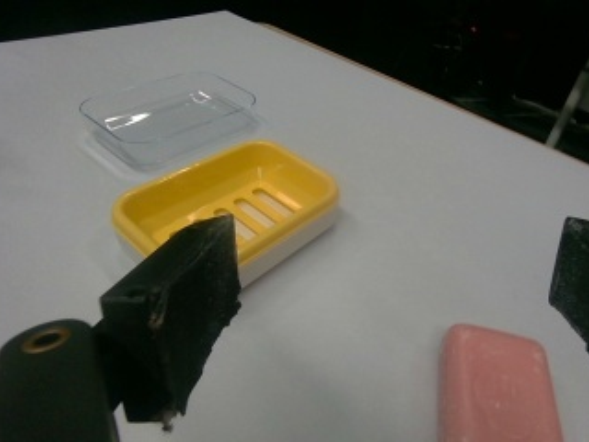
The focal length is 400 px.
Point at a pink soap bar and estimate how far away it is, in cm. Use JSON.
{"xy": [497, 402], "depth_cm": 18.2}
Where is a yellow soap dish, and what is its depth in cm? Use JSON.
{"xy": [256, 183], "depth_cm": 30.9}
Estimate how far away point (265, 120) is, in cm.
41.0
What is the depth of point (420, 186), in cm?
35.5
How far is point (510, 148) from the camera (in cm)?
42.8
